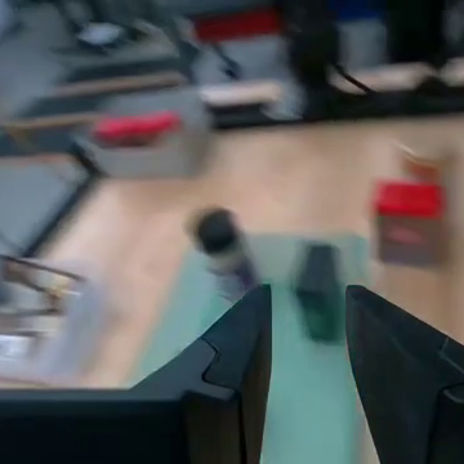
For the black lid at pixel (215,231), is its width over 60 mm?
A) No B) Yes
A
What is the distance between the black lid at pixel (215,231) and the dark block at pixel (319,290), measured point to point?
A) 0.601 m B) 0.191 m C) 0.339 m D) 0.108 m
D
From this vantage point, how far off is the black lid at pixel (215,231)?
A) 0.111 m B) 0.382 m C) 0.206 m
B
